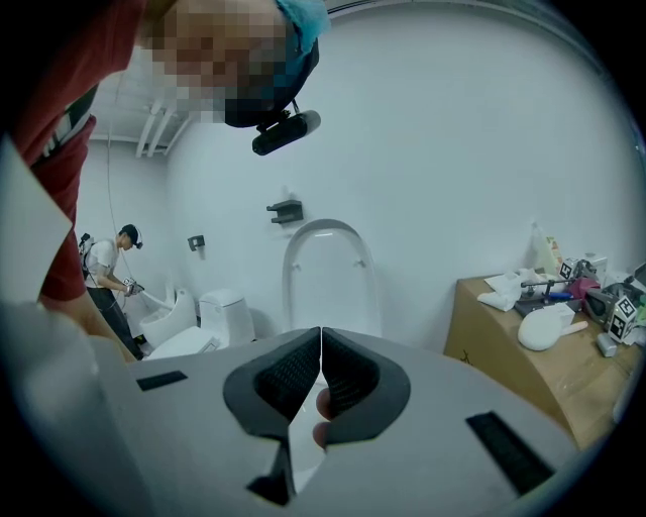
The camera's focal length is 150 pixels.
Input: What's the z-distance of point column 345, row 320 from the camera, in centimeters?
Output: around 55.3 centimeters
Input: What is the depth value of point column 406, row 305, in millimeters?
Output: around 671 millimeters
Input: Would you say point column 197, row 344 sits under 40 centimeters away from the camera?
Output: no
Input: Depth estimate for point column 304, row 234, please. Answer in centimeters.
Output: around 59.6 centimeters
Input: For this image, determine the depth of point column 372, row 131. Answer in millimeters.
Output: around 561 millimeters
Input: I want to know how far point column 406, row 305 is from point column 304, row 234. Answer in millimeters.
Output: around 585 millimeters
